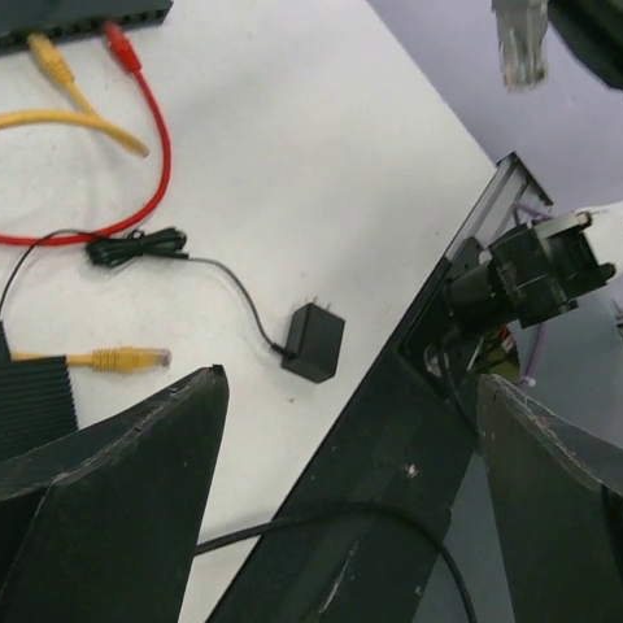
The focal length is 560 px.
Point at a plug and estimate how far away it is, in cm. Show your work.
Location: (316, 334)
Endpoints: (305, 378), (322, 309)
Size in pixels = √((322 - 305)² + (378 - 309)²) = 71 px
True size ≈ 5.3 cm
Depth = focal length · true size / size in pixels = 560 · 5.3 / 71 = 41.8 cm
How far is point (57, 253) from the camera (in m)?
0.34
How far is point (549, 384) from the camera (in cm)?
63.0
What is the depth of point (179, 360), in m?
0.36
